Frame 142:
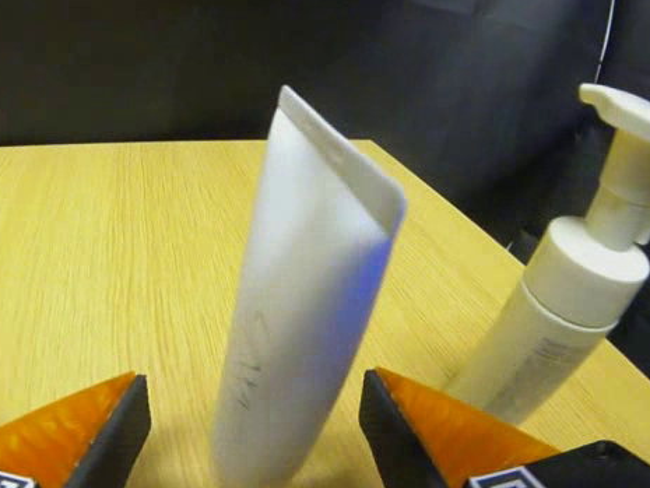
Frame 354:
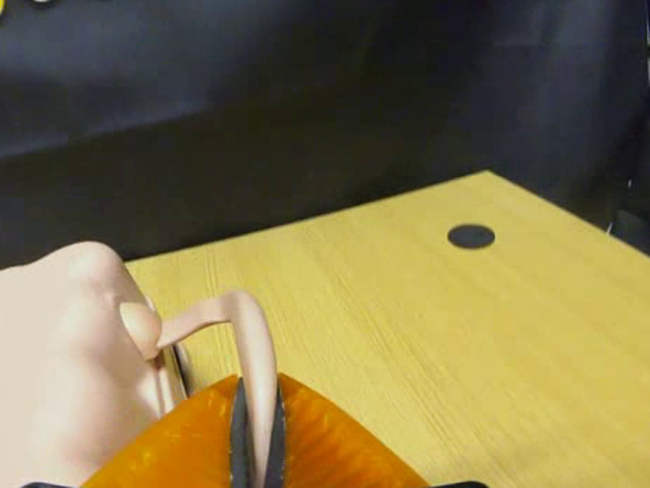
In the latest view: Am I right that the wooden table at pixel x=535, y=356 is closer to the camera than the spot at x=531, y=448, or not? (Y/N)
N.
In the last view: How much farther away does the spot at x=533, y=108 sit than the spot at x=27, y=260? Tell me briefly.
14.0 cm more distance.
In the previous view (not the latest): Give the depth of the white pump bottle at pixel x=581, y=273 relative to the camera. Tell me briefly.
Close to 13.3 cm.
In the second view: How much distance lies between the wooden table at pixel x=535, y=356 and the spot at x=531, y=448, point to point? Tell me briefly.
It's about 9.4 cm.
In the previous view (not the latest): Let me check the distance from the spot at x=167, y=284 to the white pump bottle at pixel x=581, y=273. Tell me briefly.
It comes to 21.5 cm.
